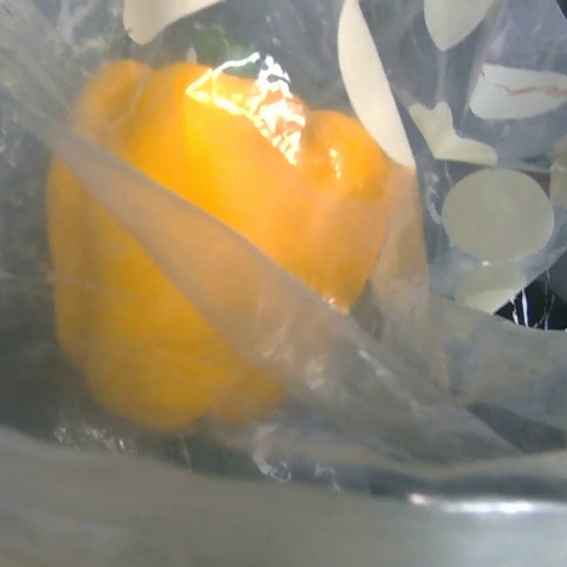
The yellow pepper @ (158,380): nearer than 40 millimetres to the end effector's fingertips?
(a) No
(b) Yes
b
